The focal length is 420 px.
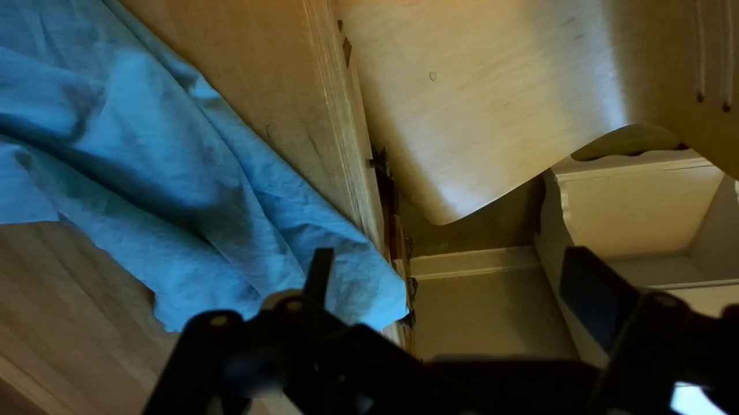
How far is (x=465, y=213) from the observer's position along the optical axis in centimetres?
80.3

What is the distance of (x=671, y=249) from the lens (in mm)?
1270

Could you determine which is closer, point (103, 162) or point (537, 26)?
point (103, 162)

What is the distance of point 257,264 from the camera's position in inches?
12.90

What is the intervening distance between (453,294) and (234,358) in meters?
1.29

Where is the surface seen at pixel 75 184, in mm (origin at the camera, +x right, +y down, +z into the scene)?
(-197, -17, 283)

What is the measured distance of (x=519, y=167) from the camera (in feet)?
2.44

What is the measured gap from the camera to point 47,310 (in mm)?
448

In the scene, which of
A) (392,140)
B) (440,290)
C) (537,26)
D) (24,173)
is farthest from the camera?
(440,290)

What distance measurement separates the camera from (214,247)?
344 millimetres

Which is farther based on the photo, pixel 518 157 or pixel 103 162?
pixel 518 157

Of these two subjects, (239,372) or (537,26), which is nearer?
(239,372)

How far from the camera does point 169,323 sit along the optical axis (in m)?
0.44

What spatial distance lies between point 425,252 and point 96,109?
4.008 feet

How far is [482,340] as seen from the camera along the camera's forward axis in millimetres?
1205

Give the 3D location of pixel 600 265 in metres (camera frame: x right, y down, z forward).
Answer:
(0.075, 0.018, 0.139)

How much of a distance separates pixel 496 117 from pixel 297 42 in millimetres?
482

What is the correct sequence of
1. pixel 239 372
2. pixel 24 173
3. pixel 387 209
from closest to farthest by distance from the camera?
pixel 239 372
pixel 24 173
pixel 387 209

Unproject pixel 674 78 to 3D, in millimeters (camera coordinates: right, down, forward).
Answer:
(400, -175, 563)

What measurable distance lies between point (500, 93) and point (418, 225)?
0.73 metres

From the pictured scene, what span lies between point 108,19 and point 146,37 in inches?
0.86

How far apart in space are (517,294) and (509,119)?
0.77 meters

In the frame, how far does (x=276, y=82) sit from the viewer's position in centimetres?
29.1
